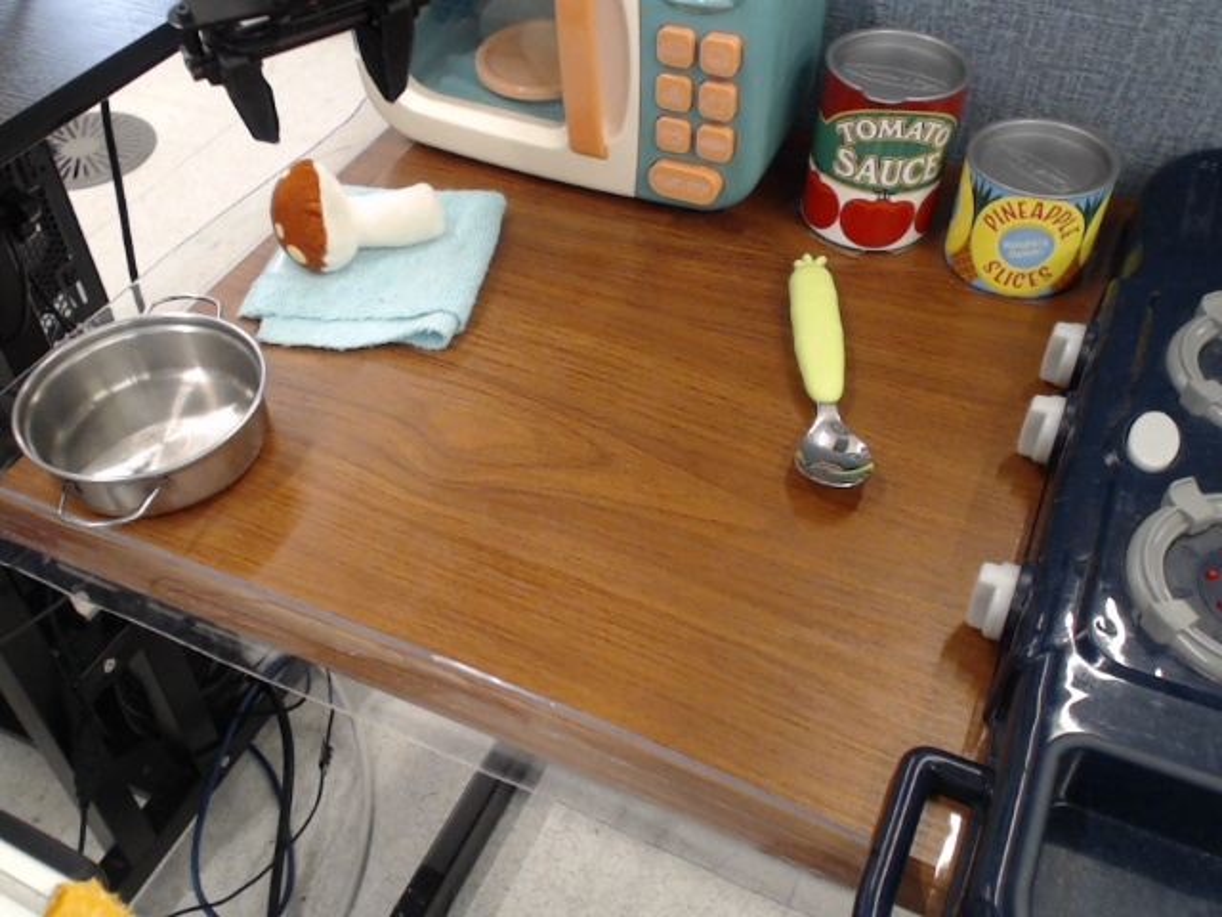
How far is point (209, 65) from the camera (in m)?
0.454
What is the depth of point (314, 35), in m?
0.468
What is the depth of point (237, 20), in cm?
43.8
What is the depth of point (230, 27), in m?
0.449
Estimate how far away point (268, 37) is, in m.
0.458
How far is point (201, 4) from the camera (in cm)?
43.8
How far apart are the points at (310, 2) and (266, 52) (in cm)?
3.1
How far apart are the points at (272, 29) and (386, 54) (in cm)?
4.7
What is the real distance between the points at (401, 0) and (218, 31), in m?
0.073
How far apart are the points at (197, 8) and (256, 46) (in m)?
0.027
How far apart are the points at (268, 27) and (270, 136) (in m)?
0.047
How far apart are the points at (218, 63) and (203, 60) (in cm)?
0.6
